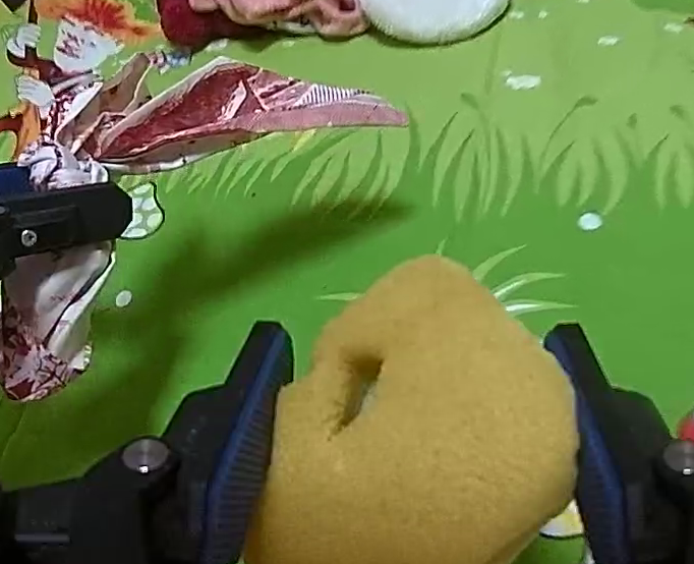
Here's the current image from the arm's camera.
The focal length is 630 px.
How much further away from here is the spot at pixel (x=36, y=423) than the spot at pixel (x=637, y=463)? Measure in cm.
Around 19.1 centimetres
The yellow sponge located at (x=420, y=454) is how far from the camera? Measure in cm.
Around 9.4 centimetres
How far off is the spot at pixel (x=325, y=144) from whoever took this picture? Measure in cm.
Around 35.8 centimetres
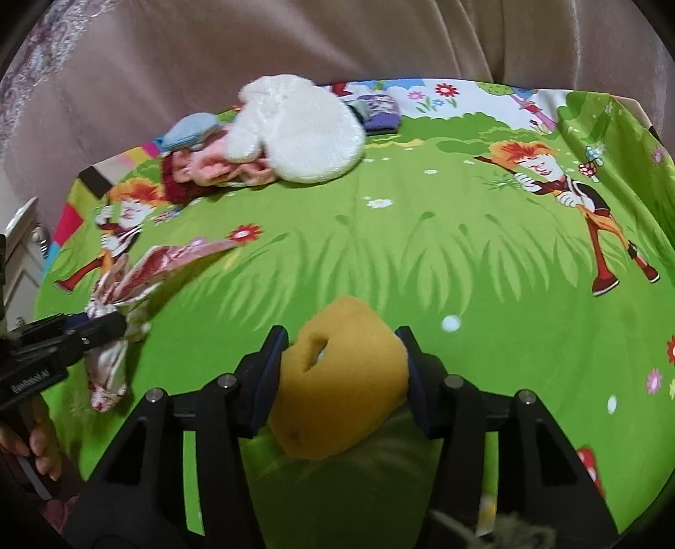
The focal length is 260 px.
The yellow sponge located at (x=341, y=380) is how far from the camera? Measure in cm.
Around 8.9 centimetres
How far off is the spot at pixel (x=559, y=286) from whoever took this picture? Measure in cm.
Around 12.6 centimetres
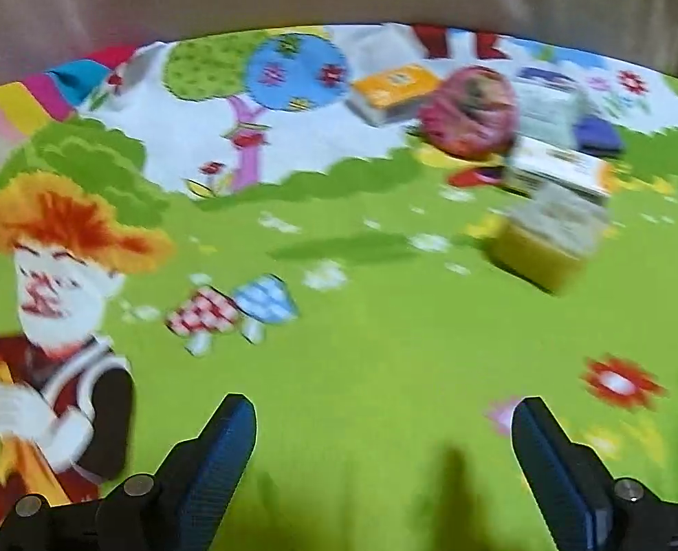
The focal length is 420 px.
The cartoon-printed green sheet located at (x=390, y=362) is how far from the camera? Measure in cm.
Around 17.8 centimetres
How far off is the spot at pixel (x=49, y=60) from whoever took this picture? Measure in cm.
Around 30.1 centimetres
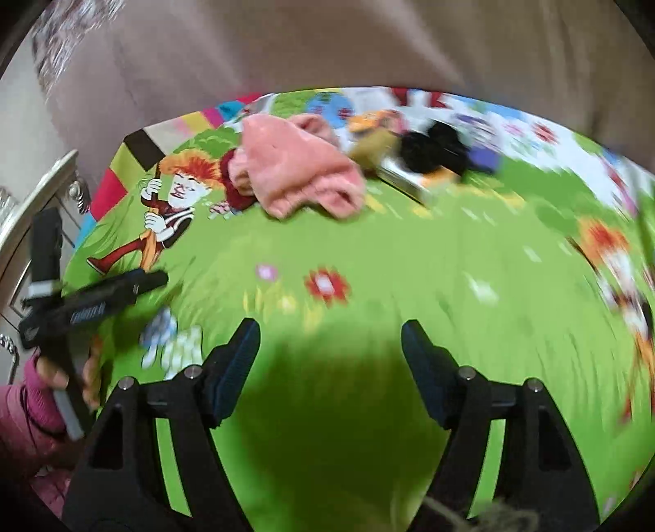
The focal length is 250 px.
The spot at pixel (x=238, y=295) is how far from the camera? Measure in cm.
Around 21.1 centimetres
How far off is the green cartoon mat located at (x=409, y=254) from whoever took this picture? Measure in cm.
Around 21.0 centimetres
